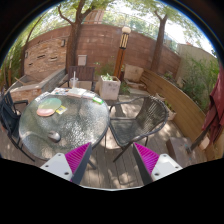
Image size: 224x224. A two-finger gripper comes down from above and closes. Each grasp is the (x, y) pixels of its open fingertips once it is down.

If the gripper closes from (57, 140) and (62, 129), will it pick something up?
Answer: No

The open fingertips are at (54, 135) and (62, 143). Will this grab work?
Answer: No

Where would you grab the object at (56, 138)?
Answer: [[50, 142], [59, 132]]

